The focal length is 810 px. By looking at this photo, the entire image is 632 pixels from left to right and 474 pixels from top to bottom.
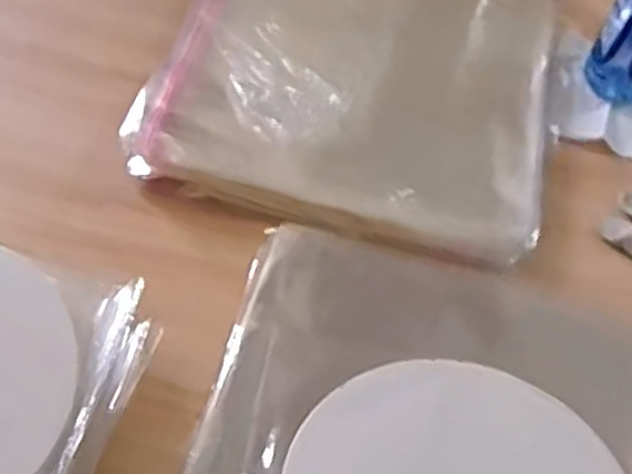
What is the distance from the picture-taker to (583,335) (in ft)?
2.259

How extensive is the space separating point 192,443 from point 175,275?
0.150 meters

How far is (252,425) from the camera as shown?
60.6cm

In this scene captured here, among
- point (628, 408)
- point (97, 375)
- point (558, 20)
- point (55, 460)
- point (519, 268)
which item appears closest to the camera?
point (55, 460)

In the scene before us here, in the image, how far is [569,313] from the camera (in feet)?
2.300

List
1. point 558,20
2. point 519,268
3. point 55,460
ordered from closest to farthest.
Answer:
point 55,460 < point 519,268 < point 558,20

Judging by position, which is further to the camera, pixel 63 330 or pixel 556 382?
pixel 556 382

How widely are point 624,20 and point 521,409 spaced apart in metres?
0.364

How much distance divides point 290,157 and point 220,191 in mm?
71

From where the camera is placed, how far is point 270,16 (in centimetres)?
83.0

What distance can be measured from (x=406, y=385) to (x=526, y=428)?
86mm

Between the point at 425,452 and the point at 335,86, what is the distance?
13.62 inches

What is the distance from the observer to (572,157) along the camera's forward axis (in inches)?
30.66

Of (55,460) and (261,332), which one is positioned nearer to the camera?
(55,460)

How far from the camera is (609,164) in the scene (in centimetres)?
78.4

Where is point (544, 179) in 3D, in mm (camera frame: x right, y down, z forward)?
(187, -46, 761)

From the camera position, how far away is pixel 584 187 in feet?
2.500

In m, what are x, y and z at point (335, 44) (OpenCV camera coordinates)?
(0.012, -0.183, 0.820)

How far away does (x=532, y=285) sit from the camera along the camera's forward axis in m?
0.715

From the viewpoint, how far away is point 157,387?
591mm

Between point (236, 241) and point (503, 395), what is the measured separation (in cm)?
24.2

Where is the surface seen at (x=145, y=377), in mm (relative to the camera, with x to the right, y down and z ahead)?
(-129, 106, 590)

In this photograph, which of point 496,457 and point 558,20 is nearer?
point 496,457
